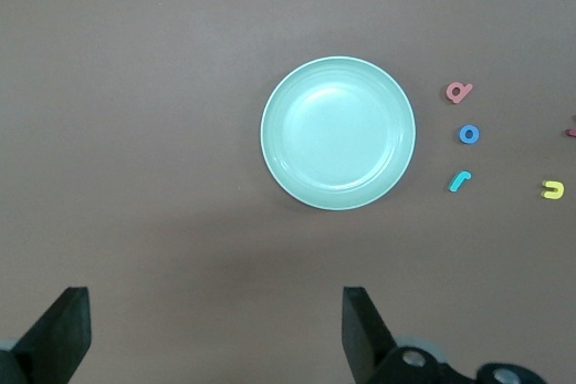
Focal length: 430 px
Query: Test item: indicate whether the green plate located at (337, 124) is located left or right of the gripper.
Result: Right
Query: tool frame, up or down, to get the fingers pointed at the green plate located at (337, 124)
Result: Up
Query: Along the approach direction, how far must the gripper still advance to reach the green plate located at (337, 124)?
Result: ~0.407 m
